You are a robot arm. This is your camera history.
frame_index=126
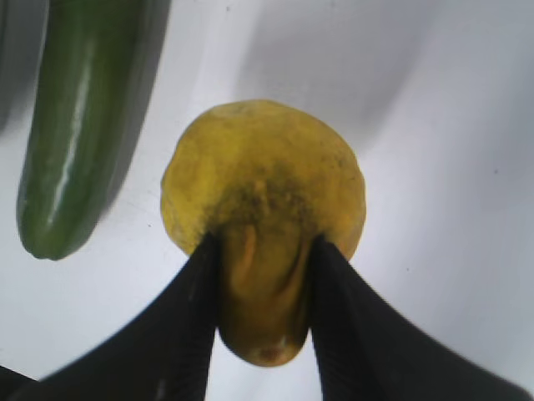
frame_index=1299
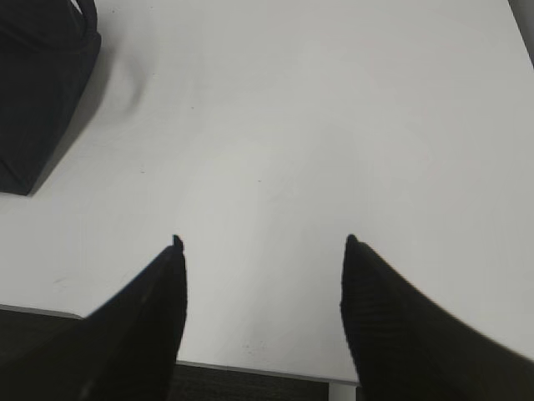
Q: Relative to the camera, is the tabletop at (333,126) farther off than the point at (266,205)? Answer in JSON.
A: {"answer": true}
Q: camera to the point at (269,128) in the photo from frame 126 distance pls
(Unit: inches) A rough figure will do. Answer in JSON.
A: {"answer_in": 5}
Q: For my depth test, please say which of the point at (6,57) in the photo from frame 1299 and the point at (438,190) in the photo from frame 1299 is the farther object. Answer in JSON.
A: {"answer": "point at (438,190) in the photo from frame 1299"}
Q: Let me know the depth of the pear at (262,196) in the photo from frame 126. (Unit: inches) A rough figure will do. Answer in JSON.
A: {"answer_in": 4}
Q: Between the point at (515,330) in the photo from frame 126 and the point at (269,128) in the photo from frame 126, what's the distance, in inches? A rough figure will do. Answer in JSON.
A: {"answer_in": 8}
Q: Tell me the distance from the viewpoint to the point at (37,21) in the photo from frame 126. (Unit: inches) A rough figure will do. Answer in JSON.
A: {"answer_in": 8}
